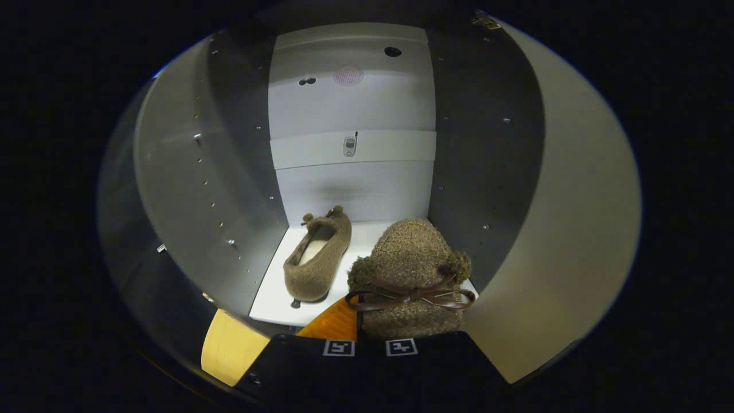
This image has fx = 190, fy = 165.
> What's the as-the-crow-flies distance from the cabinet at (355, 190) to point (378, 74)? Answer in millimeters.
277 mm
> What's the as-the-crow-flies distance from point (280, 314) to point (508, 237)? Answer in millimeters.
307 mm
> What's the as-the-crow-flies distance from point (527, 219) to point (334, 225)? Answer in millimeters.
283 mm
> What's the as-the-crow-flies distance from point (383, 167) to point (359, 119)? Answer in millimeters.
119 mm
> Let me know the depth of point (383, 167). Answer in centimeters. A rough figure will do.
36 cm
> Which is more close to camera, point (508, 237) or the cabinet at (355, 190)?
Point (508, 237)
